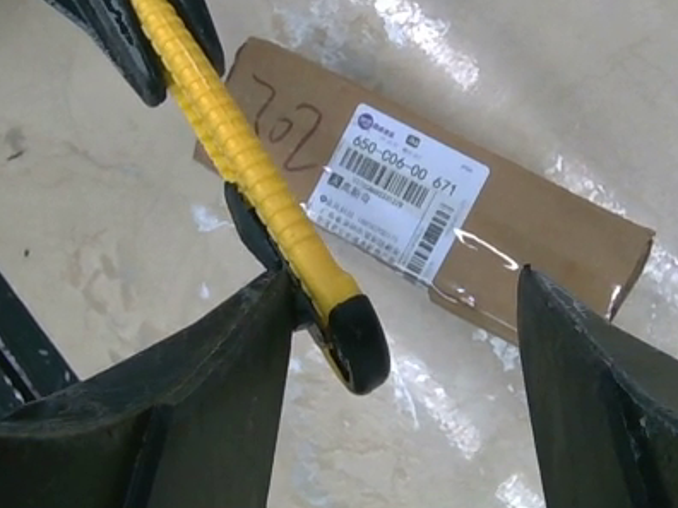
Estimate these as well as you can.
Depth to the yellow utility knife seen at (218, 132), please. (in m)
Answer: 0.149 metres
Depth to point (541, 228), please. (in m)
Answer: 0.309 metres
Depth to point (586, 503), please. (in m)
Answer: 0.093 metres
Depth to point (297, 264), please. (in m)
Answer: 0.142 metres
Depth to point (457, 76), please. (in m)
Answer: 0.392 metres
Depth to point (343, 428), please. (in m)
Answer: 0.416 metres
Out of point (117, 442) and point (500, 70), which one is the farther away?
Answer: Point (500, 70)
